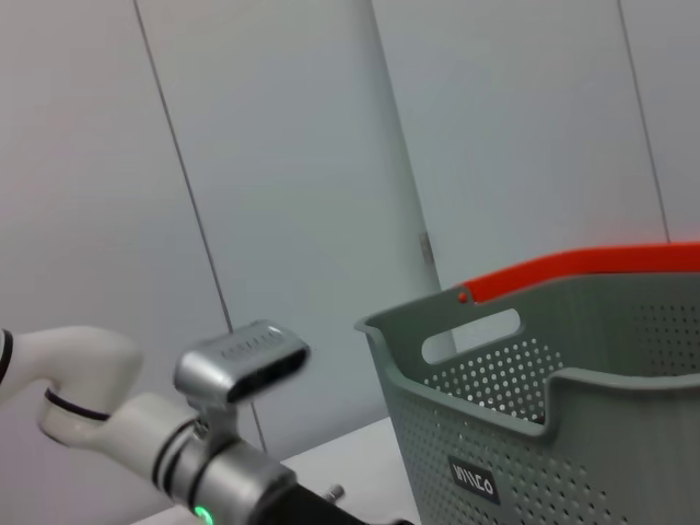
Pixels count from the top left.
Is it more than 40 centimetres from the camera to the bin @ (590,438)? No.
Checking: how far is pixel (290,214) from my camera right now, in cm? 87.7
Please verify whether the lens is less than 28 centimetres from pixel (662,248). No.
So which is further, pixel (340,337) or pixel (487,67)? pixel (340,337)
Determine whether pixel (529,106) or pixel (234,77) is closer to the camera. pixel (529,106)
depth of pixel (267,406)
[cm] 87.8
